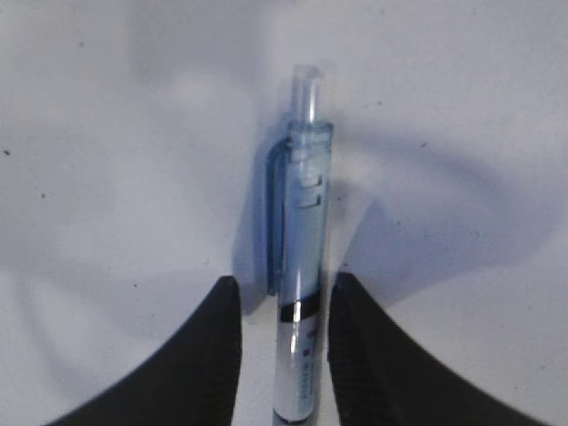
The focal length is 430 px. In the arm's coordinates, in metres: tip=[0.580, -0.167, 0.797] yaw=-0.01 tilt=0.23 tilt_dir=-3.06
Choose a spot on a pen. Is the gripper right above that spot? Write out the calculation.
Pen: pixel (298, 160)
Spot straight below the gripper: (281, 287)
Gap right in the image ~ 0.005 m
Gap up in the image ~ 0.039 m
Image right, in the arm's axes = (cos(yaw), sin(yaw)) = (cos(-0.01), sin(-0.01)) = (1.000, -0.010)
Image up, in the arm's axes = (-sin(yaw), cos(yaw)) = (0.010, 1.000)
Move = gap right * image right + gap up * image up = 0.005 * (1.000, -0.010) + 0.039 * (0.010, 1.000) = (0.005, 0.039) m
Target = tip + move = (0.580, -0.167) + (0.005, 0.039) = (0.585, -0.128) m
Distance to move = sqrt(0.005**2 + 0.039**2) = 0.039 m
Lined up (within 0.02 m)? 0.039 >= 0.02, so no
